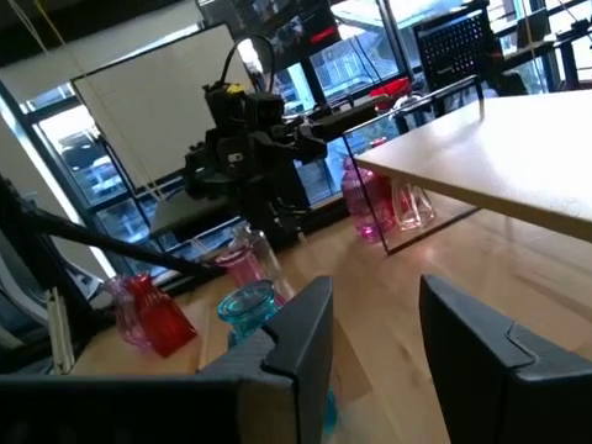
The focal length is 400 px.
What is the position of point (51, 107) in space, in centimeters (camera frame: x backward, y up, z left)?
(-352.3, 94.2, 200.6)

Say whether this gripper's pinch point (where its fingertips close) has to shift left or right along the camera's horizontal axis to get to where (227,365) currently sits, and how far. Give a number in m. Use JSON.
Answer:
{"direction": "left", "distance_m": 0.033}

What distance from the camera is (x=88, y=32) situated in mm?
3388

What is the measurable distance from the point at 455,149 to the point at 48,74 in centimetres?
394.3

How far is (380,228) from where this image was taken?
0.564 meters

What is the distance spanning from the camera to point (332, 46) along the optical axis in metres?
1.155

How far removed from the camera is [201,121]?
10.788 ft

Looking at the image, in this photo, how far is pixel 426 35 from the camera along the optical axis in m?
2.109

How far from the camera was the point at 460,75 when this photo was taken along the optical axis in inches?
87.01

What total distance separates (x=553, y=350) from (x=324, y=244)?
63.1cm

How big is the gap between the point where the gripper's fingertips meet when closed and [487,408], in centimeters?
4.6

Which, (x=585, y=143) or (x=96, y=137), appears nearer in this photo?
(x=585, y=143)

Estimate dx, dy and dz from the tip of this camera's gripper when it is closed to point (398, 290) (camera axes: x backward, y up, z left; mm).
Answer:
(-355, -63, -99)

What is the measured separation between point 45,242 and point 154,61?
9.296ft

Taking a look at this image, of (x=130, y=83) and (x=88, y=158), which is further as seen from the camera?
(x=88, y=158)

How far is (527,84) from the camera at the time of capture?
310.8 centimetres

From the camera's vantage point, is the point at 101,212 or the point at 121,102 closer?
the point at 121,102

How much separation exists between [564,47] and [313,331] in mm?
3265

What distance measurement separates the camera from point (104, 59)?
345.2cm

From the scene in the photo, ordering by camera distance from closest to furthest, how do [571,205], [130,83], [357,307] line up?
[571,205]
[357,307]
[130,83]

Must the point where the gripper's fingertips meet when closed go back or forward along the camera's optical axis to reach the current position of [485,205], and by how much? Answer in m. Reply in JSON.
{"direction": "forward", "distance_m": 0.141}

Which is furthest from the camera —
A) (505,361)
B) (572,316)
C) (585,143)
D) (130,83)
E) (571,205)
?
(130,83)

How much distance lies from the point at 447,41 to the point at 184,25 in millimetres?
2276

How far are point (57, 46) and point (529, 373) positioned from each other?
4139 mm

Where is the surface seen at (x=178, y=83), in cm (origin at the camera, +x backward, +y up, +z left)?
(-320.5, 107.4, 89.9)

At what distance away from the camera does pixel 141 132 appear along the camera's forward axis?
10.718 feet

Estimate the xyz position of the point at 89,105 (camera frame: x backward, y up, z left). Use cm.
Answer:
(-320.2, 88.3, 155.1)
